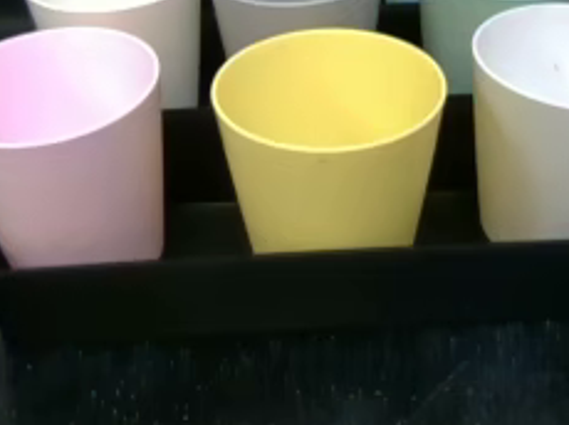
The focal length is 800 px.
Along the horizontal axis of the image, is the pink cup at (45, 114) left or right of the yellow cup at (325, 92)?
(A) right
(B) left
B
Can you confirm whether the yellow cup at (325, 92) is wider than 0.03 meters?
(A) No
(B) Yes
B
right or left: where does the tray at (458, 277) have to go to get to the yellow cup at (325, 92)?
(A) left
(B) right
A
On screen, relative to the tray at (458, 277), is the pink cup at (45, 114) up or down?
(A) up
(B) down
A
